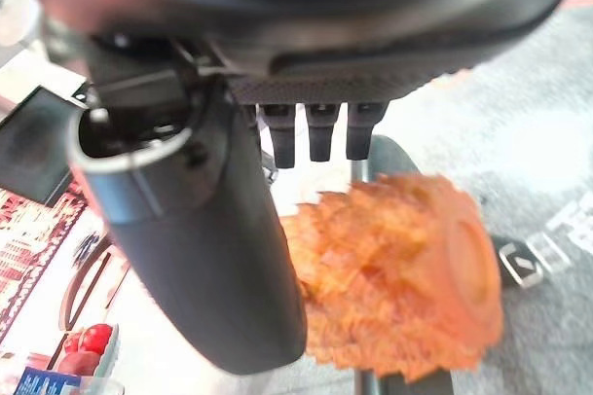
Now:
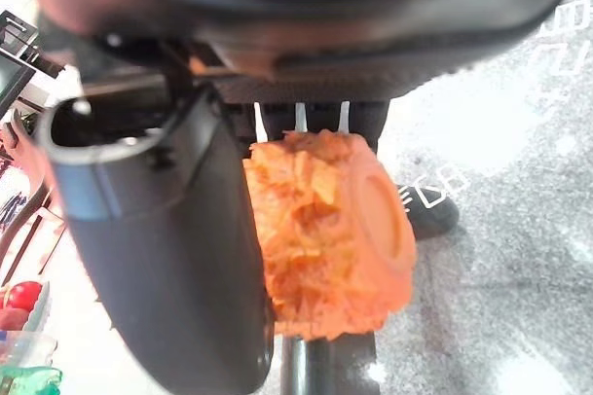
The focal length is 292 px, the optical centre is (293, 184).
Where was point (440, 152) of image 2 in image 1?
[509, 190]
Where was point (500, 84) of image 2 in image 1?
[571, 115]
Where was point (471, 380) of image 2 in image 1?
out of view
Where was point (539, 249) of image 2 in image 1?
out of view
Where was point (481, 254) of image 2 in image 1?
[572, 308]
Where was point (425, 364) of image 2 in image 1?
out of view
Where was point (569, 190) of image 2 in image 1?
out of view
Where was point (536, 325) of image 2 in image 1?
out of view
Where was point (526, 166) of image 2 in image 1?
out of view
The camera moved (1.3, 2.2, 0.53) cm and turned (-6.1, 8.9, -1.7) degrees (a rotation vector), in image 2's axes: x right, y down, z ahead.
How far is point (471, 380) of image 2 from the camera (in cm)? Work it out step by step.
Same point in image 1: out of view, so can't triangulate
Depth by eye ≈ 35.3 cm
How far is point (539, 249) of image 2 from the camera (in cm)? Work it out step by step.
Same point in image 1: out of view, so can't triangulate
Depth by eye ≈ 35.8 cm
